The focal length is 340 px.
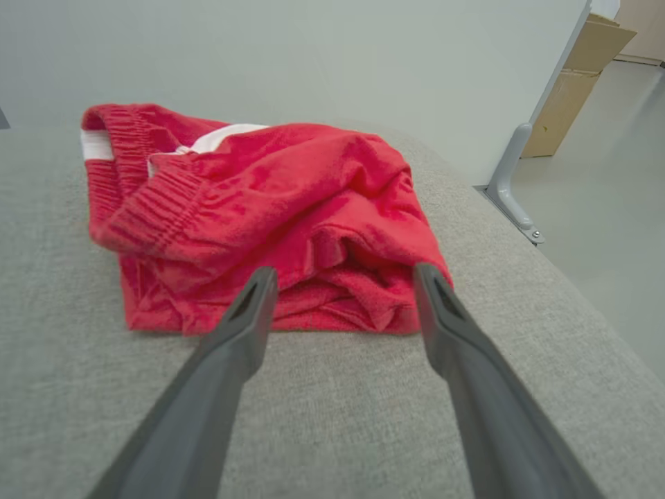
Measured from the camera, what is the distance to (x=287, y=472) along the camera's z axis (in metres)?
0.11

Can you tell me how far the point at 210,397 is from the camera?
6.9 cm

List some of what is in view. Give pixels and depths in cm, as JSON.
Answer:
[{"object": "red garment", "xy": [277, 202], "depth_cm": 12.2}]

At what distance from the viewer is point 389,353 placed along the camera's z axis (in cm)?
14.4

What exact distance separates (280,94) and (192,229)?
0.52m

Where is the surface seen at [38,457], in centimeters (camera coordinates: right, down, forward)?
(-9.1, 6.5, 10.2)

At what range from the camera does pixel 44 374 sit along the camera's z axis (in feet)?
0.39

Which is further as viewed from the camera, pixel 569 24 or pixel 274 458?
pixel 569 24

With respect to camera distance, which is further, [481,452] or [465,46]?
[465,46]

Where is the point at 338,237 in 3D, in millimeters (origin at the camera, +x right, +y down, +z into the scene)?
(2, -5, 128)

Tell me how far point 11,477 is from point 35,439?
0.44 inches

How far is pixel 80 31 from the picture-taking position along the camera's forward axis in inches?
17.18

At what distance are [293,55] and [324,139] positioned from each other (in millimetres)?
452

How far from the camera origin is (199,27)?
0.47 meters

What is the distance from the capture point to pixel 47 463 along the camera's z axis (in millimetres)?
102

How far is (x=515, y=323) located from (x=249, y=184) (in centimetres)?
13.9

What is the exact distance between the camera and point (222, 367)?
7.6cm

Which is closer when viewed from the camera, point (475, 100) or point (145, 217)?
point (145, 217)
